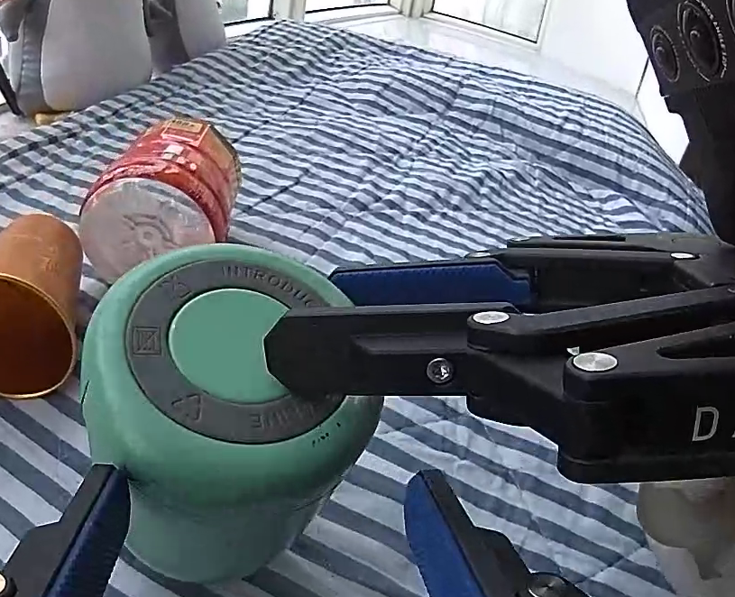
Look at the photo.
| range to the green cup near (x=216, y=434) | 10.6 cm |
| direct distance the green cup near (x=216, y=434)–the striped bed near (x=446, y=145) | 55.2 cm |
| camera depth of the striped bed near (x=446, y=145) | 60.6 cm |
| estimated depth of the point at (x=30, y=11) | 47.3 cm |
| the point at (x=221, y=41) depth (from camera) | 72.5 cm |
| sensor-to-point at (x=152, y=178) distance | 26.8 cm |
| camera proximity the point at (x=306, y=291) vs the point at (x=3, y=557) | the point at (x=306, y=291) |
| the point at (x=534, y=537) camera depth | 23.8 cm |
